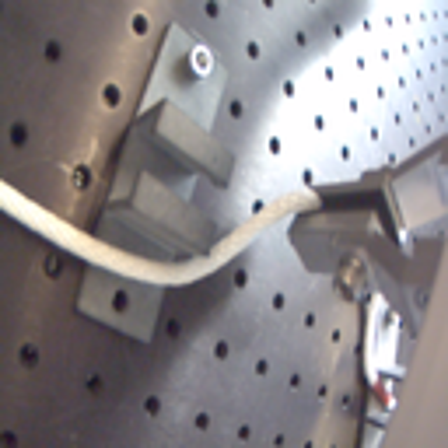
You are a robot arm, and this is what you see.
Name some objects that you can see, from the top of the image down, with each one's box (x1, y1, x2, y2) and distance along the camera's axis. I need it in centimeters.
gray metal bracket: [77, 24, 234, 343], 10.1 cm
silver screw: [189, 46, 214, 80], 13.5 cm
silver screw: [74, 164, 91, 189], 12.4 cm

